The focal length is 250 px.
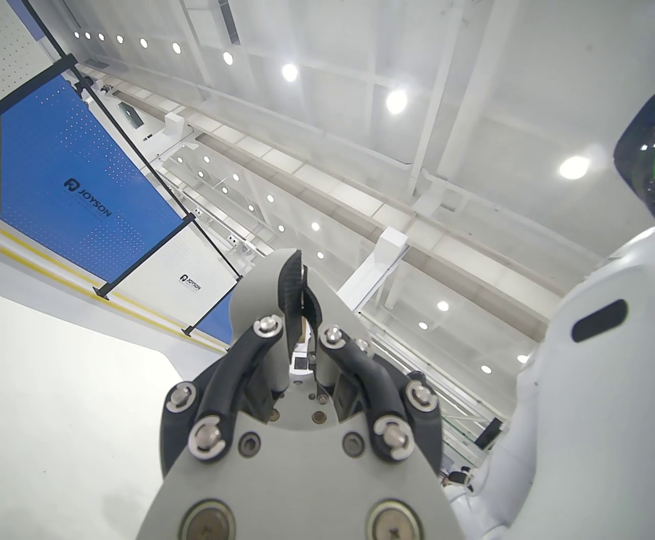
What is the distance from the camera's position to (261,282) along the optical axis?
0.118 m

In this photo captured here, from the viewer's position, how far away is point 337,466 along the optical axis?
0.202 feet

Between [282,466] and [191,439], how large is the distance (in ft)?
0.085

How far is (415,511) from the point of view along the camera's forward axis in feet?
0.173

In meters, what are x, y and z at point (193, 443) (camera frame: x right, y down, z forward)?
(-0.031, 0.046, 0.063)

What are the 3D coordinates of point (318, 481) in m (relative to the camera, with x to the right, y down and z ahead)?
(0.002, 0.051, 0.058)

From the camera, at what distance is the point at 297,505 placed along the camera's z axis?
54 millimetres

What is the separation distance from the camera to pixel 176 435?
71 mm

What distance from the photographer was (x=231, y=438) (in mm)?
66

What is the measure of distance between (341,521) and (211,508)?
3.0 cm

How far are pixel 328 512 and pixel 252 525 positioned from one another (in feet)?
0.057

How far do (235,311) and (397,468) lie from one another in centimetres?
8.9

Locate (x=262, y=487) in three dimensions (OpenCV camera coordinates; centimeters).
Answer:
(-1.1, 5.2, 5.7)

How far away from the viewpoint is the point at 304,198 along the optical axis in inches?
232.83

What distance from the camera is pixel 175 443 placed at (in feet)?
0.228

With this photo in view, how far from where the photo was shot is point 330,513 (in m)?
0.053
